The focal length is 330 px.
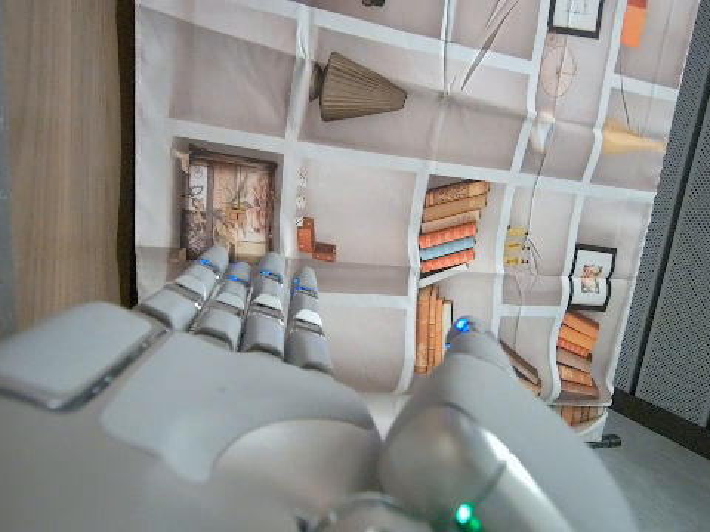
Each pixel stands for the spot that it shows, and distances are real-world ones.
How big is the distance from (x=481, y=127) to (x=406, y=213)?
6.31 inches

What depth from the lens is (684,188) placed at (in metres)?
1.22

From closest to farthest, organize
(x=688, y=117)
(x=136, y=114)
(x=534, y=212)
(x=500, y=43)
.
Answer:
1. (x=136, y=114)
2. (x=500, y=43)
3. (x=534, y=212)
4. (x=688, y=117)

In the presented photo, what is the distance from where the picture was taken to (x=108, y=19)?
309 millimetres

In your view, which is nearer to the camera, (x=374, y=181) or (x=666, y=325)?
(x=374, y=181)

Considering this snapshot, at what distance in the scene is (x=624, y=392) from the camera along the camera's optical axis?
1309mm

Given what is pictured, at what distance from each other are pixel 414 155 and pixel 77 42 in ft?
1.32

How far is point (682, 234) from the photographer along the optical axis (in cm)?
120.9

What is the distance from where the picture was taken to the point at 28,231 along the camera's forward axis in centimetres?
20.1

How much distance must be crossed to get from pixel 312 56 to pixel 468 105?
23.4cm

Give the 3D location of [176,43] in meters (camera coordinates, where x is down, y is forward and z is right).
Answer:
(-0.234, 0.355, -0.204)

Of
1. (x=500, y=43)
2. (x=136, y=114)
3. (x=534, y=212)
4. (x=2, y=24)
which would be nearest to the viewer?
(x=2, y=24)

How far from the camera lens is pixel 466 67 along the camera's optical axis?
492 millimetres

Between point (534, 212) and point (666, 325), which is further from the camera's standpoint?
point (666, 325)

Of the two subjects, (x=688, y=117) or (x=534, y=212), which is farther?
(x=688, y=117)

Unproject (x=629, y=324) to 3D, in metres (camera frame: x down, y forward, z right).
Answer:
(0.197, 1.313, 0.969)

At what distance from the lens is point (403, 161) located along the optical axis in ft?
1.62

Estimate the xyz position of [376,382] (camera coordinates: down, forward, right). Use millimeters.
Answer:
(167, 511, 30)

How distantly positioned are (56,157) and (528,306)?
0.65 metres

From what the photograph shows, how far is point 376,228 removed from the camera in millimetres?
493

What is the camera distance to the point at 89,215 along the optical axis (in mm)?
289

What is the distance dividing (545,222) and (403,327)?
29.7cm

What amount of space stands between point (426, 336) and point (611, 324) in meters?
0.39
